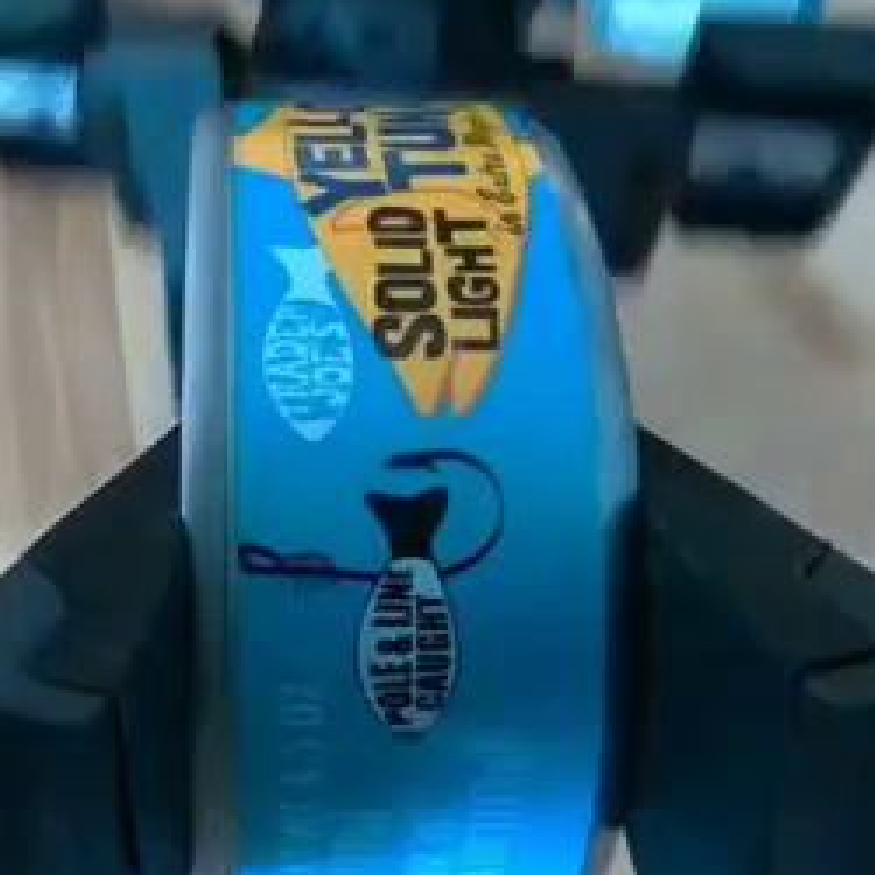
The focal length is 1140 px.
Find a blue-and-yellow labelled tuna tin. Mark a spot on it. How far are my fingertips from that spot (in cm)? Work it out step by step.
Where the fingertips would meet: at (392, 471), depth ≈ 11.0 cm
Blue-and-yellow labelled tuna tin: at (407, 397), depth ≈ 8.3 cm
Ahead = object depth - fingertip depth = 8.3 - 11.0 = -2.7 cm
Right of the fingertips ≈ -0.1 cm
Down from the fingertips ≈ -1.0 cm
Straight-line distance = √(ahead² + right² + down²) = √((-2.7)² + (-0.1)² + (-1.0)²) = 2.9 cm
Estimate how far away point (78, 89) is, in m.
0.22
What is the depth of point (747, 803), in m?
0.07
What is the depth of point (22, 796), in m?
0.04
